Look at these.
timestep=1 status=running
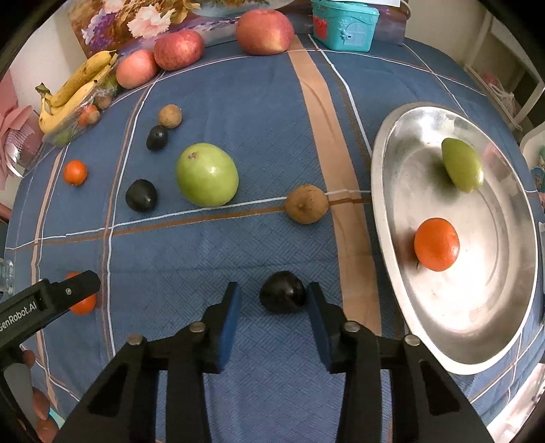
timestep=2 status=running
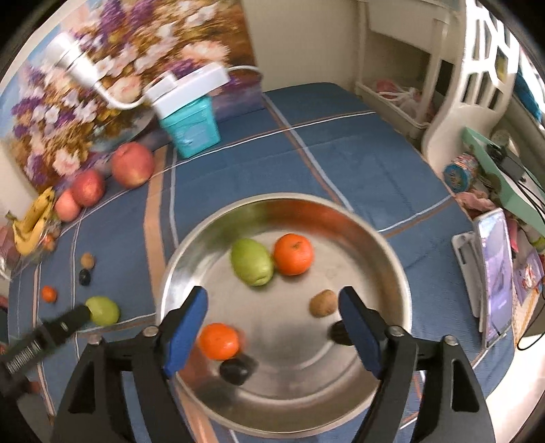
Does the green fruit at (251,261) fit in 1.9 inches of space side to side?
Yes
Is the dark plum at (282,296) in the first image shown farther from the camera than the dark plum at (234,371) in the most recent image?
No
